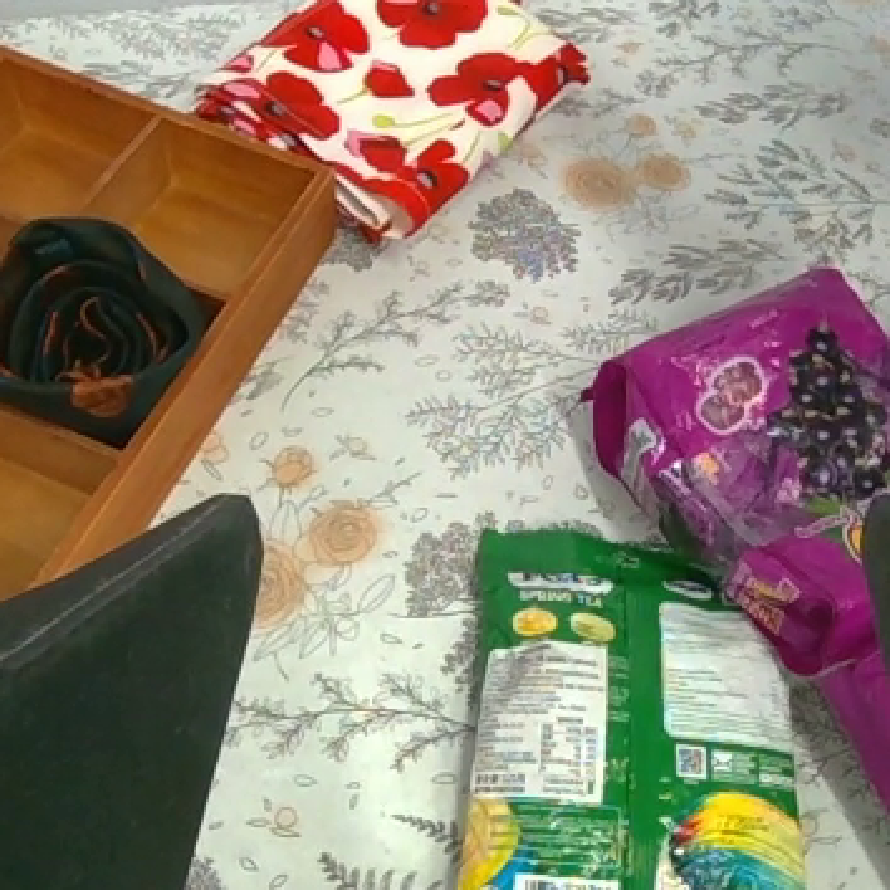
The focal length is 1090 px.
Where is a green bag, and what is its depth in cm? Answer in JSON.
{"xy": [634, 808], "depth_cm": 38.3}
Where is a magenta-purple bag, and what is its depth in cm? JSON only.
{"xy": [775, 418], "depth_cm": 45.8}
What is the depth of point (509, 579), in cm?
43.9
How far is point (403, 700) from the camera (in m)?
0.42
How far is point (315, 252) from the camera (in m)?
0.52
